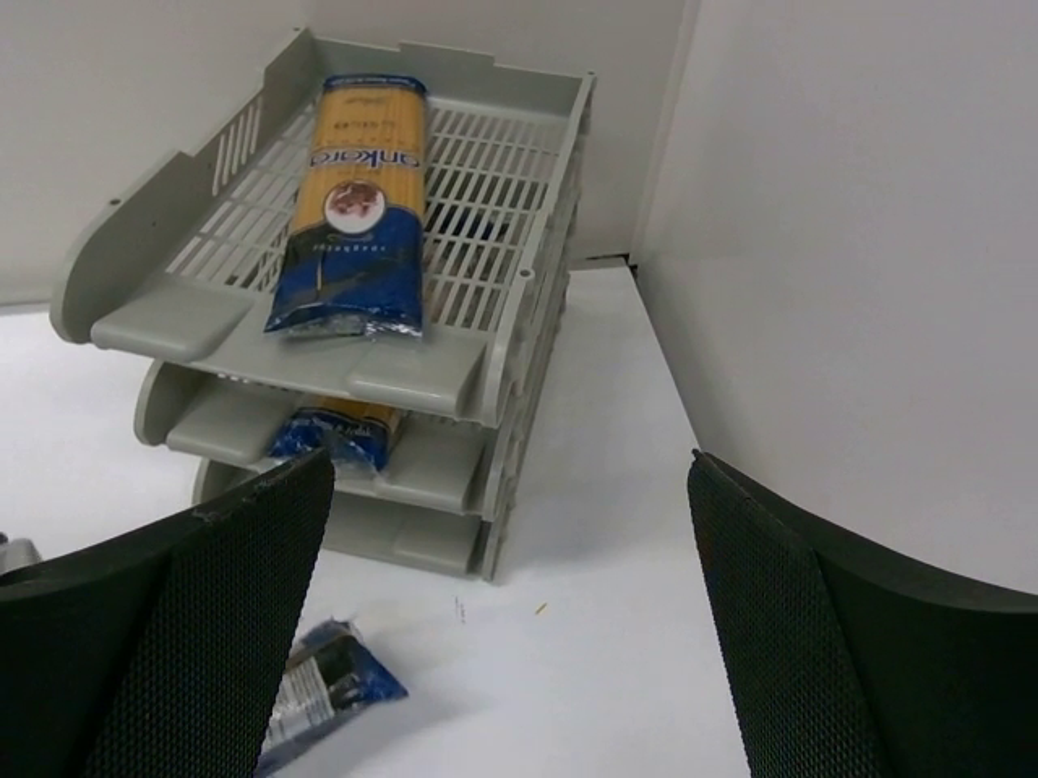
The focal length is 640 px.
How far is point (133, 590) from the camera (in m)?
0.076
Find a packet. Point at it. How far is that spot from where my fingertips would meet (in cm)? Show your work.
Where the fingertips would meet: pixel (508, 466), depth ≈ 14.9 cm
Packet: pixel (351, 266), depth ≈ 35.8 cm
Ahead = object depth − fingertip depth = 35.8 − 14.9 = 20.9 cm
Right of the fingertips ≈ -9.7 cm
Down from the fingertips ≈ -8.5 cm
Distance = √(ahead² + right² + down²) = √(20.9² + (-9.7)² + (-8.5)²) = 24.6 cm
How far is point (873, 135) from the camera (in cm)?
35.9
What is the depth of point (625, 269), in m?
0.745
